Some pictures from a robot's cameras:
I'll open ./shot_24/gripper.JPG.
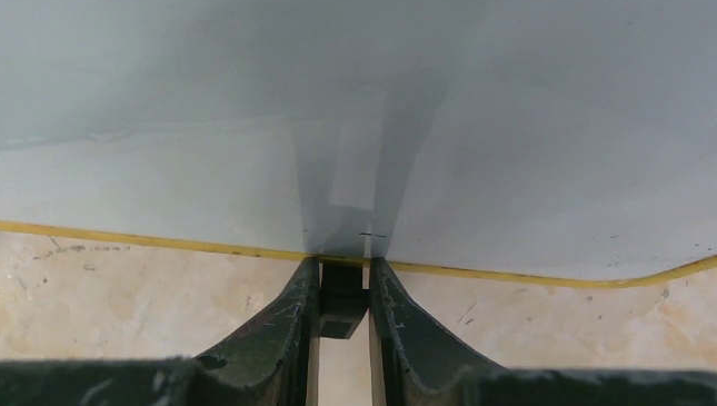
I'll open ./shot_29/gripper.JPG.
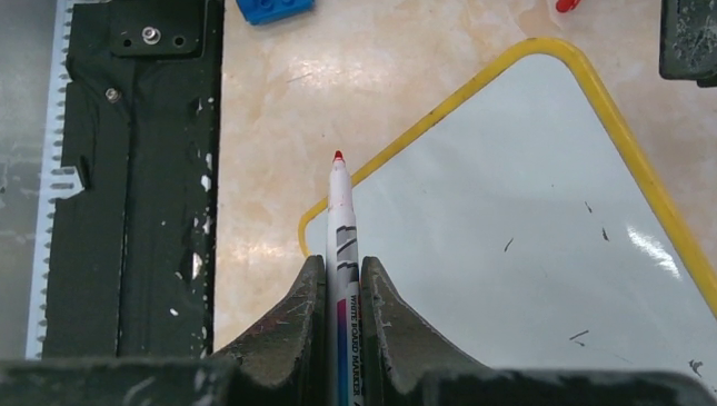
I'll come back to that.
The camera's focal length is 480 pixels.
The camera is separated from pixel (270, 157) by 0.358 meters.
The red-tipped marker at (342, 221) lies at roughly 0.154 meters from the camera.
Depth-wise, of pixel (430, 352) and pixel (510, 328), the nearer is pixel (430, 352).
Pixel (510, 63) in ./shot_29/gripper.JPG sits 0.183 meters from the camera.
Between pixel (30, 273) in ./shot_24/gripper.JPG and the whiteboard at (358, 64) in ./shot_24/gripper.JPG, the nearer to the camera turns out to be the whiteboard at (358, 64) in ./shot_24/gripper.JPG.
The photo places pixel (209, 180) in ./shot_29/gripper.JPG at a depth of 0.356 meters.
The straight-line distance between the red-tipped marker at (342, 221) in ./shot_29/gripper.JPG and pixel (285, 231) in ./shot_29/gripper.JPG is 0.202 meters.
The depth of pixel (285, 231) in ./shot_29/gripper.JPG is 0.349 meters.
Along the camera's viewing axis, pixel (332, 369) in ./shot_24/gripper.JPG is 0.188 meters out.
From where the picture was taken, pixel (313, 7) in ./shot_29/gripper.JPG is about 0.375 meters away.
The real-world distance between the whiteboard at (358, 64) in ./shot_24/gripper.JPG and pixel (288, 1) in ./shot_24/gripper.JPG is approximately 0.015 meters.
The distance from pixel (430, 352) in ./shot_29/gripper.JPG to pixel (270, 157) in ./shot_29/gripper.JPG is 0.298 meters.
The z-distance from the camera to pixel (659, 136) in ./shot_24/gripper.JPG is 0.088 meters.
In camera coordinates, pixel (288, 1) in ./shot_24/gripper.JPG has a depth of 0.061 meters.
